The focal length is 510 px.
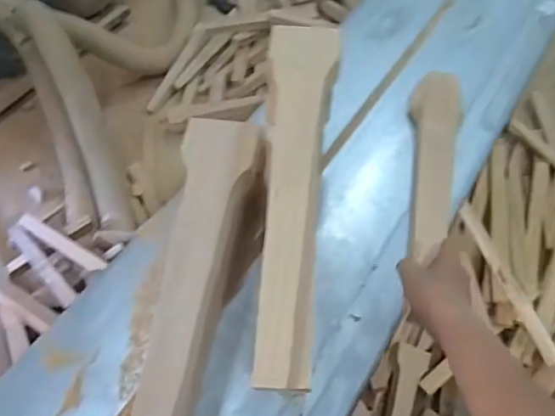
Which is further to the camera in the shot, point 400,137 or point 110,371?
point 400,137

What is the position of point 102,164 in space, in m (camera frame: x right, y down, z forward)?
(-0.598, -0.150, 1.788)

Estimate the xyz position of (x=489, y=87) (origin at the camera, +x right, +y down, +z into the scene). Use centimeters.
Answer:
(36.9, -21.0, 87.5)

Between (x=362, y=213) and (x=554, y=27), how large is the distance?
588 millimetres

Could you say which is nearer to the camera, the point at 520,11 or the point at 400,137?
the point at 400,137

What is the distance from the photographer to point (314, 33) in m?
0.643

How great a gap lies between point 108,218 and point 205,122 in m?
1.146

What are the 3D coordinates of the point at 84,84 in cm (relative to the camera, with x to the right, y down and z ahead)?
(-65.1, -41.8, 176.8)

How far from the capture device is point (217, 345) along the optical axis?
0.646m

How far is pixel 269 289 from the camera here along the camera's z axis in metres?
0.541

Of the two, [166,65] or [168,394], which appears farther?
[166,65]

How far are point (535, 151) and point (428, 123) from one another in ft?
4.047

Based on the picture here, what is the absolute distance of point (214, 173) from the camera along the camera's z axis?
24.46 inches

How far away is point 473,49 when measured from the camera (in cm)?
93.8

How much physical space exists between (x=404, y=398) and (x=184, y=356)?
38.71 inches

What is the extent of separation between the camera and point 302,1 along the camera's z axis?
2011mm

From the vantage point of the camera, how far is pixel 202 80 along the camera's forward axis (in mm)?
2072

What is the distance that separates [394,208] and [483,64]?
35.6 centimetres

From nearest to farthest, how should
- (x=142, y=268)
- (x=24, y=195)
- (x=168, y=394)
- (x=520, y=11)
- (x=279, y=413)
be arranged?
1. (x=168, y=394)
2. (x=279, y=413)
3. (x=142, y=268)
4. (x=520, y=11)
5. (x=24, y=195)

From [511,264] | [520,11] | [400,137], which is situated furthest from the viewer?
[511,264]

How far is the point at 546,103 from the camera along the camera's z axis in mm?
1899

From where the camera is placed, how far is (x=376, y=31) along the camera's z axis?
96.4 cm

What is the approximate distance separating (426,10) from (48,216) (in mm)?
1318
